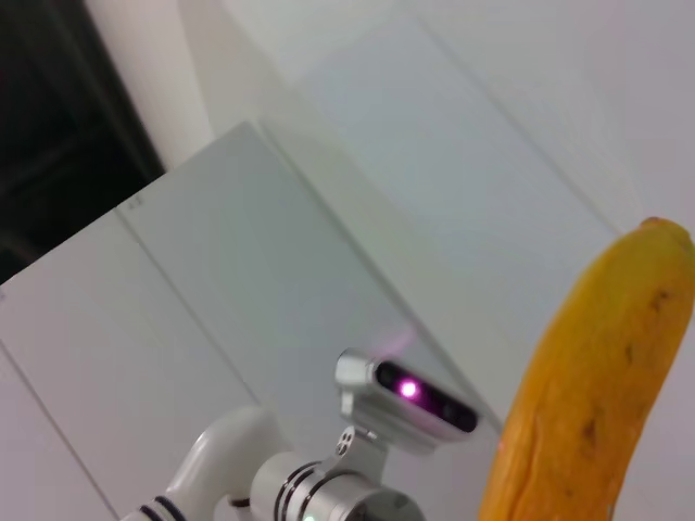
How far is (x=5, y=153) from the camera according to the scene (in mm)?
3158

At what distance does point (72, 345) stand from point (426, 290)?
0.739 metres

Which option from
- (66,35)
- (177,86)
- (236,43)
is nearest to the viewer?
(236,43)

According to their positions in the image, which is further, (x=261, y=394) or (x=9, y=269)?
(x=9, y=269)

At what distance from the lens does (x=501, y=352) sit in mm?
974

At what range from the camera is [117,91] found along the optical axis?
8.435 feet

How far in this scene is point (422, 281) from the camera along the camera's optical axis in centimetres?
108.9

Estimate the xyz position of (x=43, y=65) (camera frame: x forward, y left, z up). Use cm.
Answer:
(289.7, 135.6, 86.0)

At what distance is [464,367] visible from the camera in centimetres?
120.9

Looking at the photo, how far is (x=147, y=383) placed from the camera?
1318mm

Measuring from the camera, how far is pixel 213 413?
1.302 metres

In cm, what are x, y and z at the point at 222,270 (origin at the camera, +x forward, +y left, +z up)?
(134.4, 27.2, -1.7)

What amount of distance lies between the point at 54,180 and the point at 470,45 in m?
3.198

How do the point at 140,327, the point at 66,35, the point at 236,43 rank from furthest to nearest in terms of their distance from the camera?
1. the point at 66,35
2. the point at 140,327
3. the point at 236,43

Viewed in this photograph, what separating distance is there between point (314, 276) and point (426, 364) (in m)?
0.283

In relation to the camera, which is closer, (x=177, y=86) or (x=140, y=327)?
(x=140, y=327)

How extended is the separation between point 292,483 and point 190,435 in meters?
0.952

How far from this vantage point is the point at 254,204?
136.2cm

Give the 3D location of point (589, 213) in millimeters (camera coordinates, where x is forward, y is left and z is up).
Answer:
(569, -201, 42)

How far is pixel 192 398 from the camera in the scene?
1.308 m

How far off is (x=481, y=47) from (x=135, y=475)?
1092 mm

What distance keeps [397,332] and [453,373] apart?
0.435 ft

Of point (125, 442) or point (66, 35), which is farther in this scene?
point (66, 35)
